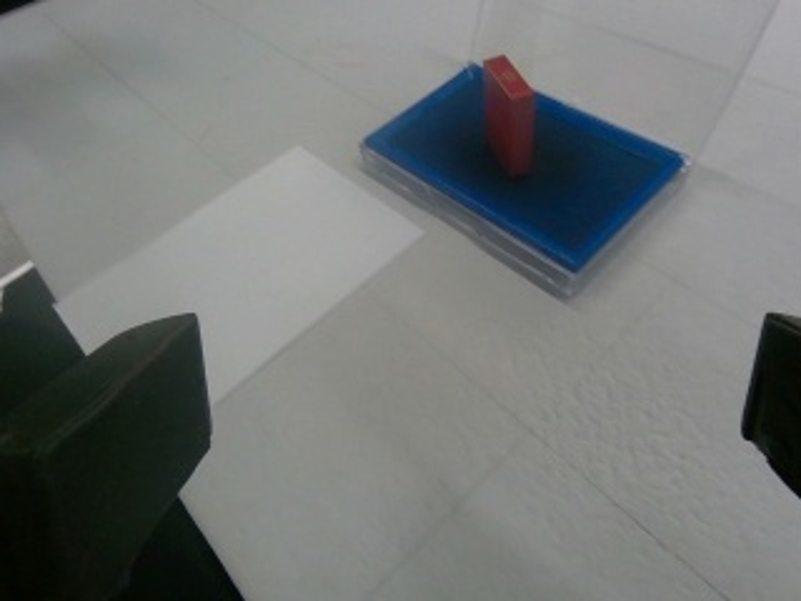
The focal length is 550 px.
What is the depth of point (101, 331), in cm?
24.9
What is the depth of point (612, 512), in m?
0.179
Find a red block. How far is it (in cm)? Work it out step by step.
Location: (509, 93)
Edge pixels: (508, 58), (513, 175)
Apparent span = √((513 - 508)² + (175 - 58)²) = 117 px
Real span ≈ 5.0 cm
Distance from the camera = focal length · real span / apparent span = 550 · 5.0 / 117 = 23.5 cm
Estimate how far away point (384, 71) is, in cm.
34.5
